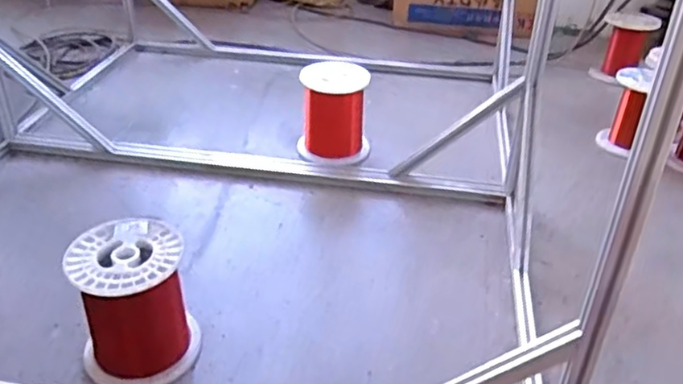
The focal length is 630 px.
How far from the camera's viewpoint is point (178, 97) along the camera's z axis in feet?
6.885

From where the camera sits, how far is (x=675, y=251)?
1.431 metres

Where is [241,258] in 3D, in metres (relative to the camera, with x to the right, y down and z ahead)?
(-0.227, 0.150, 1.443)

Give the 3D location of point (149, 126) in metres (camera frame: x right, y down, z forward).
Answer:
(-0.587, -0.199, 1.935)

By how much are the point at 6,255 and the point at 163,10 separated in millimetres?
1396

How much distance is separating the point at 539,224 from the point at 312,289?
0.624 metres

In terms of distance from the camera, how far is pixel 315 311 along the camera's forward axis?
130.3cm

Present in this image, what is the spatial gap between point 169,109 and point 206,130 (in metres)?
0.175

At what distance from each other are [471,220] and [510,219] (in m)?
0.092

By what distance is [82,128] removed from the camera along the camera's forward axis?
70.08 inches

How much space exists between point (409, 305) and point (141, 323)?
54.4cm

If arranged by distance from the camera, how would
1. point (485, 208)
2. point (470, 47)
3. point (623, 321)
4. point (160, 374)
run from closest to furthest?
point (160, 374), point (623, 321), point (485, 208), point (470, 47)

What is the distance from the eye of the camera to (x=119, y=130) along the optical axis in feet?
6.199

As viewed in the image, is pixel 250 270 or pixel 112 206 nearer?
pixel 250 270

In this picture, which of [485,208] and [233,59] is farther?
[233,59]

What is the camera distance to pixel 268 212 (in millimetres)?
1594

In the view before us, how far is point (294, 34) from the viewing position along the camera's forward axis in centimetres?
260.5

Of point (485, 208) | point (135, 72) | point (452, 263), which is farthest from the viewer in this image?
point (135, 72)

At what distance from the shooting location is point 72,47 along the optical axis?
7.607 ft

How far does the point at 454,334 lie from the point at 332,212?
1.564 feet

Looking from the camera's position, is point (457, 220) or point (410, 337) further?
point (457, 220)

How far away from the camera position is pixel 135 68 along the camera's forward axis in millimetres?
2241

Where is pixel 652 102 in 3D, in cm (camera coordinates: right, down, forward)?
(32.0, -9.2, 64.5)
